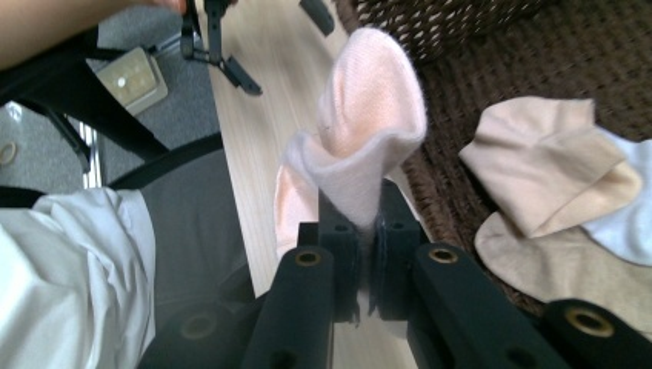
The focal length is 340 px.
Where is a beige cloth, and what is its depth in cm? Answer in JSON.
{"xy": [557, 177], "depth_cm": 23.2}
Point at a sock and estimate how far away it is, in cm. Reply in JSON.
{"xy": [622, 231], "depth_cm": 22.1}
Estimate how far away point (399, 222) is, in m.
0.082
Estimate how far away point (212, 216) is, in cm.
43.3
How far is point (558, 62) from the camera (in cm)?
27.9
